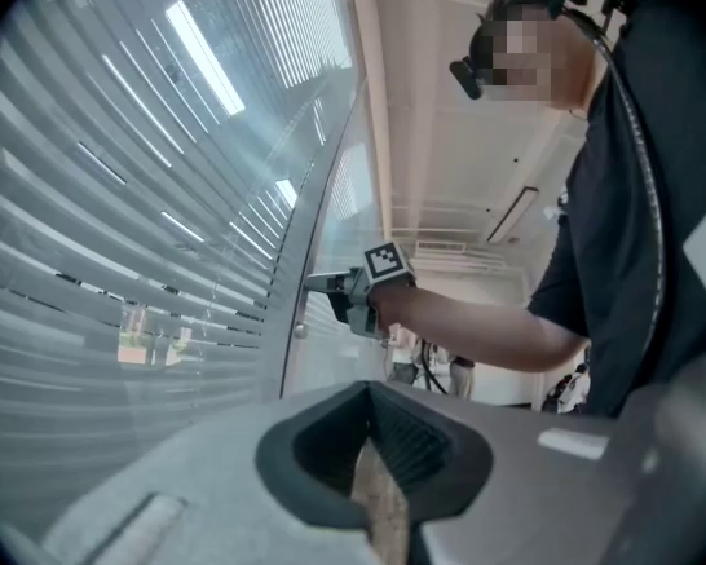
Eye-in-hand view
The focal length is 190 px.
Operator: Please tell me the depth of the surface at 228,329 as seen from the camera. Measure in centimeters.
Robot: 24.7 cm
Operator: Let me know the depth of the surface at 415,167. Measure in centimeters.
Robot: 246.7 cm
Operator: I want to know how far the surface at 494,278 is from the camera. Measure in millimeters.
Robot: 3142 mm
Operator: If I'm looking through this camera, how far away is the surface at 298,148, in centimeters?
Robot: 37.7 cm
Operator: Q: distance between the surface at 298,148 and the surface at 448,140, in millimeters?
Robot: 2587 mm
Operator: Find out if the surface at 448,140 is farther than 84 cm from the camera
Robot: Yes
